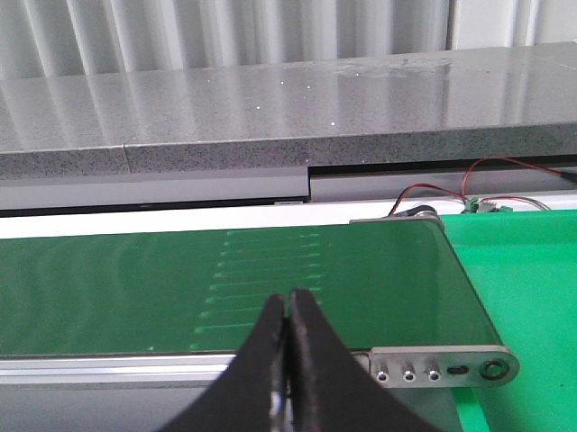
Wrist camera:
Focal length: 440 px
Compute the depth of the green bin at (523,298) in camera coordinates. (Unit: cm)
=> 38.1 cm
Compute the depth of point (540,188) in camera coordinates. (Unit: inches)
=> 22.2 in
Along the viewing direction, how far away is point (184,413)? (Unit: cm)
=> 6.5 cm
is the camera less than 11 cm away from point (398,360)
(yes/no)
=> no
